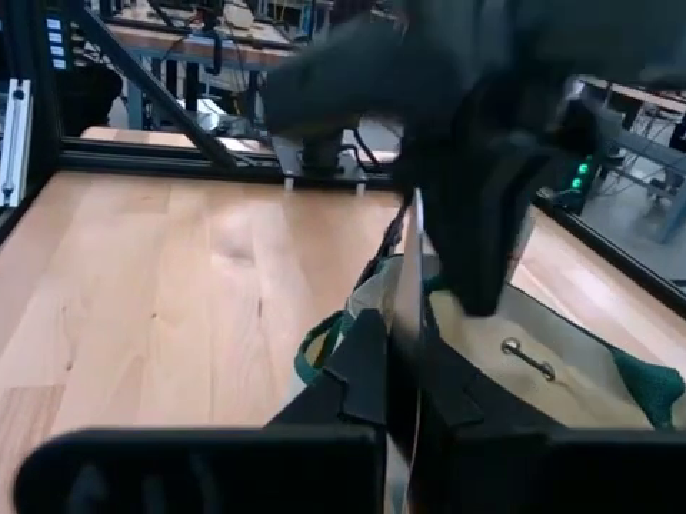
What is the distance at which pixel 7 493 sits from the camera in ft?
0.799

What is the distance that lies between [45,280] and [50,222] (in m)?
0.109

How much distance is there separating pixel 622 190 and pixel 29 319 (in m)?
3.997

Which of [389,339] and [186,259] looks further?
[186,259]

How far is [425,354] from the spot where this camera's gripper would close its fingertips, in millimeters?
29

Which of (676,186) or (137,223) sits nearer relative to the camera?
(137,223)

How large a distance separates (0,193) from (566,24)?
55.0 cm

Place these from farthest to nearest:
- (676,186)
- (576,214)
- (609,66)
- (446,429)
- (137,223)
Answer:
(676,186) > (576,214) > (137,223) > (609,66) > (446,429)

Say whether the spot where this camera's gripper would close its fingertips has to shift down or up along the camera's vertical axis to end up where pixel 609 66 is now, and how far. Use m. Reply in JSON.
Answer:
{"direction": "up", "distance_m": 0.084}

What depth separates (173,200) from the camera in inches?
22.17

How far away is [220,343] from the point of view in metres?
0.366

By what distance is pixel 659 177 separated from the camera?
3.279m

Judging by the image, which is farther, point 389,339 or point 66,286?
point 66,286

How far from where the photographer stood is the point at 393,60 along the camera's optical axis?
138mm

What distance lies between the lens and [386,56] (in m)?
0.139

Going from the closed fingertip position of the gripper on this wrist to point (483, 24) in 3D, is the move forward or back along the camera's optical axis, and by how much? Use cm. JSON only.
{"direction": "forward", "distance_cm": 6.3}

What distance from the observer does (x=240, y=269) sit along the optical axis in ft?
1.509

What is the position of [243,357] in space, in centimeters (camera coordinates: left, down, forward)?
(7.6, 7.7, 35.8)

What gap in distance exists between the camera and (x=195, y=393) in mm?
321

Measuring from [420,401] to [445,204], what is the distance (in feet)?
0.463

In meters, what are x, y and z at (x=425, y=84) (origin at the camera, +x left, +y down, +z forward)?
(-0.025, -0.052, 0.140)

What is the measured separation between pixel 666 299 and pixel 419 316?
59.0cm

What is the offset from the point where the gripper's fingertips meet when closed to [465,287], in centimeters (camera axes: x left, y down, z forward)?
(-4.4, -0.4, 10.1)

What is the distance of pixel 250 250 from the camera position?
49.2 centimetres

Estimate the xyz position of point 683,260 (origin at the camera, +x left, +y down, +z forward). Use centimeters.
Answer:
(-207.8, 2.2, 280.7)

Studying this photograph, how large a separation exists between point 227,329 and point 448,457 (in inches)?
13.33

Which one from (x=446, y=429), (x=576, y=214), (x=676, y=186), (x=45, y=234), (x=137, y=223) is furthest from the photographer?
(x=676, y=186)
